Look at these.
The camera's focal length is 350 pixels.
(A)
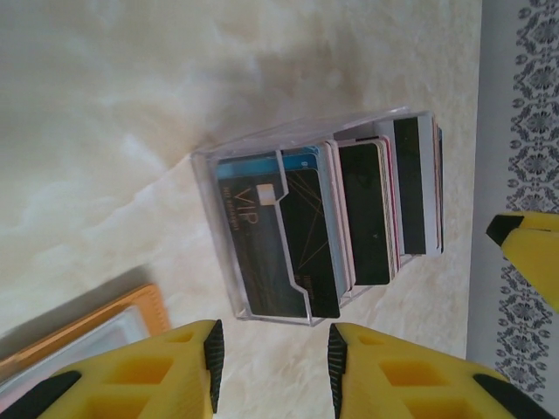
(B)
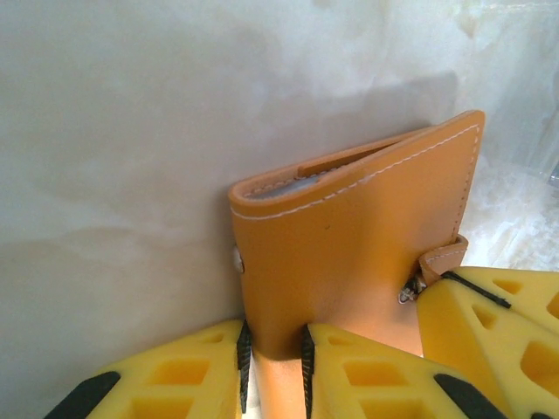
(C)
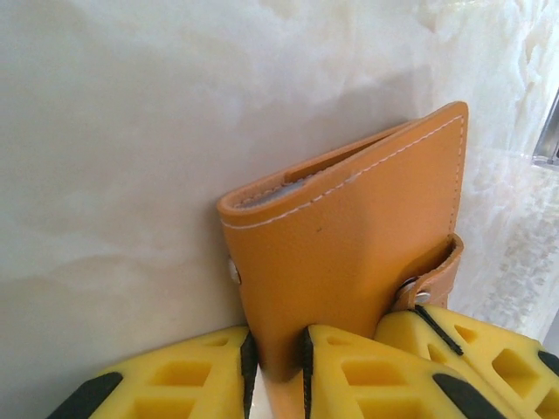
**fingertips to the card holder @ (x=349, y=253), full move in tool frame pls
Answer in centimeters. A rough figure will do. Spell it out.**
right: two centimetres, up: three centimetres, forward: zero centimetres

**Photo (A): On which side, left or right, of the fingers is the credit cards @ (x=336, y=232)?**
right

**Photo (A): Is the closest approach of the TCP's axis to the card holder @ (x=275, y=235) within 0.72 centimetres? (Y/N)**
N

